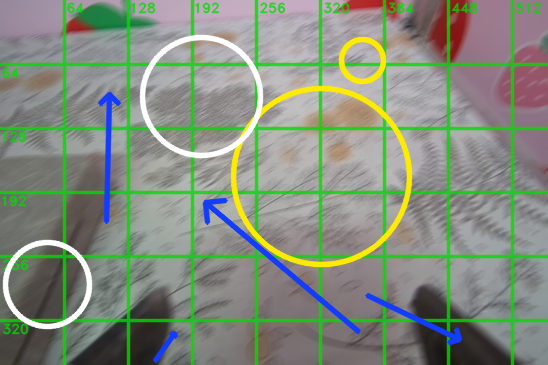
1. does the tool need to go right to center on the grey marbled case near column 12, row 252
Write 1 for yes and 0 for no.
0
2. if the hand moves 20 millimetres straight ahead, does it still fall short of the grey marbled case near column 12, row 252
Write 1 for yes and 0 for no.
1
